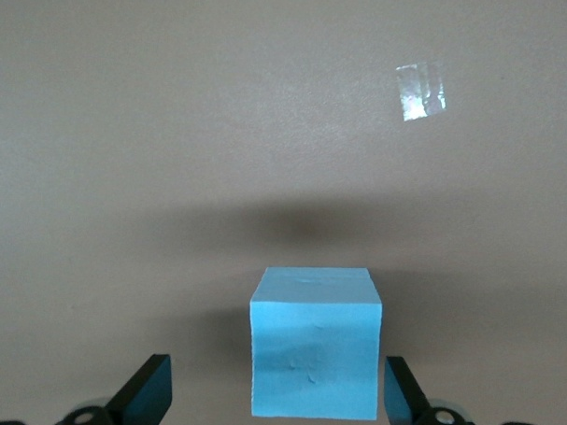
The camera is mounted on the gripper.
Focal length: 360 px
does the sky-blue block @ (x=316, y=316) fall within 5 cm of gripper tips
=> yes
